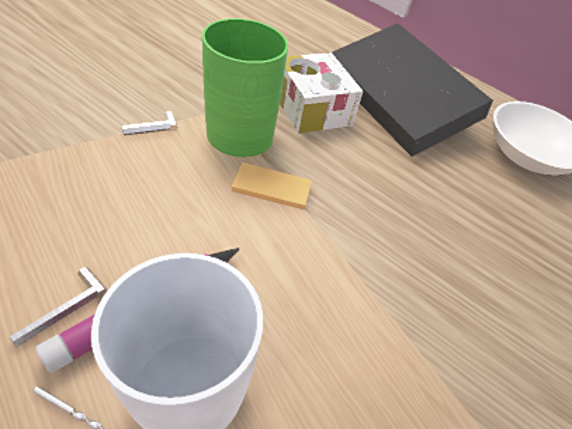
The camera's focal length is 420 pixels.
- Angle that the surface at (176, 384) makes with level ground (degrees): 0°
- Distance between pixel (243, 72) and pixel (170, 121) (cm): 10.2 centimetres
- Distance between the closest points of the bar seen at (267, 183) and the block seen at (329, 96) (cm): 6.6 centimetres
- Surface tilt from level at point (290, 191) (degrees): 0°
